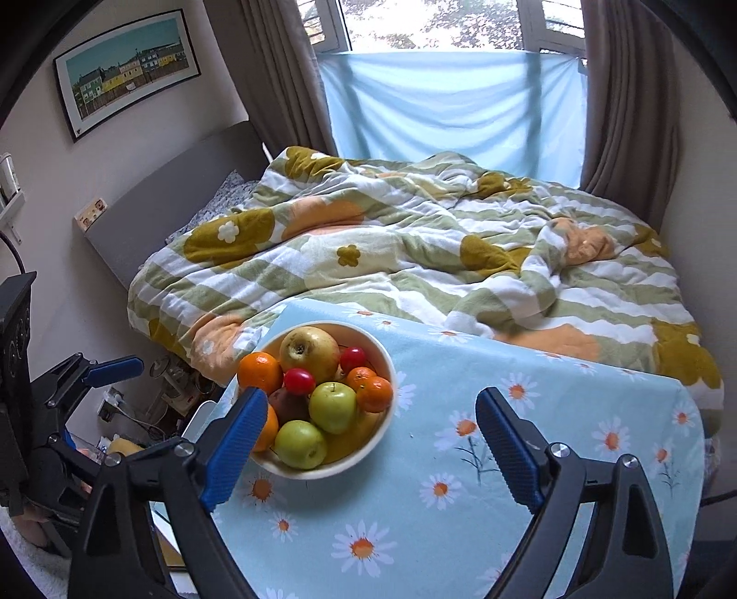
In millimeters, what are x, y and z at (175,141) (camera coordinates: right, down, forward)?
(-928, -830, 922)

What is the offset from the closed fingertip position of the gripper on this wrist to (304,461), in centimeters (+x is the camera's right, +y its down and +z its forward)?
(-6.4, 10.6, 11.6)

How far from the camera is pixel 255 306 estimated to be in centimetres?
74.8

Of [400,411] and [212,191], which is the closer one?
[400,411]

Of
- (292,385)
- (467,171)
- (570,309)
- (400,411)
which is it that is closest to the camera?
(292,385)

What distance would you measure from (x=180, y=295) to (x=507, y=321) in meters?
0.92

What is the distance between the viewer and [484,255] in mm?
645

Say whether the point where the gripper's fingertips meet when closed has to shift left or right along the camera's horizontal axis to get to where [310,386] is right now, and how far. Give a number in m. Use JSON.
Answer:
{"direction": "left", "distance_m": 0.062}

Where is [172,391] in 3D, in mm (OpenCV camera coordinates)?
(-922, 357, 1063)

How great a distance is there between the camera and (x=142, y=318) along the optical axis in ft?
2.62

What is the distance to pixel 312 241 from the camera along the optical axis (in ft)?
2.57

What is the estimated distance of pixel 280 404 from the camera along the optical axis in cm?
28.9

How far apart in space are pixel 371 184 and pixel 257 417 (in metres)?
0.85

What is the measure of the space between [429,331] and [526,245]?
52.5 cm

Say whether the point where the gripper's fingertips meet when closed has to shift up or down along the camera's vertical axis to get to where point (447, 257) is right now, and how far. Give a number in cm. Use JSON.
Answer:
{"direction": "up", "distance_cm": 18.3}

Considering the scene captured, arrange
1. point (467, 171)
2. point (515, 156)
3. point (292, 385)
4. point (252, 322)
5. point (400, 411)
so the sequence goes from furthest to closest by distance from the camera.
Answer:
point (515, 156) > point (467, 171) > point (252, 322) > point (400, 411) > point (292, 385)

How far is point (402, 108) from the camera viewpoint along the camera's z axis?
1.13m

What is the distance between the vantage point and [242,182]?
1.23 metres

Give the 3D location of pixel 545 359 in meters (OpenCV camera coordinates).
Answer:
(0.225, 0.056, 0.309)

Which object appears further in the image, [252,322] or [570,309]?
[252,322]

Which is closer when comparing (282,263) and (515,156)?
(282,263)

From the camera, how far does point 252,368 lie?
0.30m

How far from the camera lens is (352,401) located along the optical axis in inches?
10.72

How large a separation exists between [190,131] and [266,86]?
44.4cm

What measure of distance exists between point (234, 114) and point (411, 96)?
3.183ft

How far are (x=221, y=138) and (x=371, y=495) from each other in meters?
1.59

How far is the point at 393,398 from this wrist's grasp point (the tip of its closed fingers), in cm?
15.4
